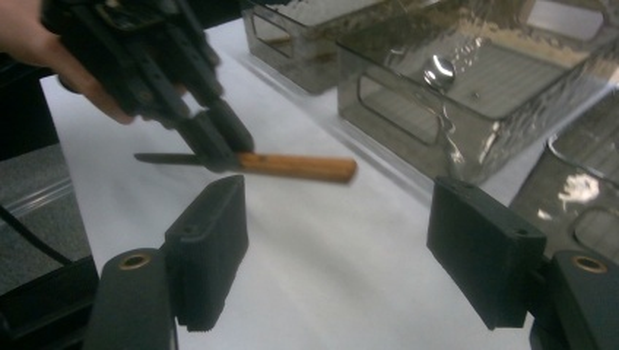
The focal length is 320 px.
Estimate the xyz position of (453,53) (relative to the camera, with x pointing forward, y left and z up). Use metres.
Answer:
(0.398, -0.182, 0.154)

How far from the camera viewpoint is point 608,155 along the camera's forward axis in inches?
10.43

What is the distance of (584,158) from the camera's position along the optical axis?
26.3cm

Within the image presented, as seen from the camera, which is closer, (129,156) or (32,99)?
(129,156)

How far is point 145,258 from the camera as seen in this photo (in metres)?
0.065

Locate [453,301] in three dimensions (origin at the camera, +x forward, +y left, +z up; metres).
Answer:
(0.193, -0.088, -0.077)

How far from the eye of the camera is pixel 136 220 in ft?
0.813

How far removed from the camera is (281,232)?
0.234 m

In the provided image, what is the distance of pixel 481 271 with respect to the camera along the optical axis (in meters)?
0.077

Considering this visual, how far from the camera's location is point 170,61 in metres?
0.203

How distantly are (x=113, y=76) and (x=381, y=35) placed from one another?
0.775ft

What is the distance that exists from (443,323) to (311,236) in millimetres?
98

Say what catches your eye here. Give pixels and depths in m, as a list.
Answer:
- white table (307,290): 0.203 m
- knife (295,166): 0.188 m

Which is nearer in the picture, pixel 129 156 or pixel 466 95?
pixel 129 156

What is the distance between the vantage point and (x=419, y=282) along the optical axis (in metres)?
0.203

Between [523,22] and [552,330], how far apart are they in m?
0.432

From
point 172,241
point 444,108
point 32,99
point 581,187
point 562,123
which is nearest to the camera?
point 172,241

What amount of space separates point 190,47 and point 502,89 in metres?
0.317
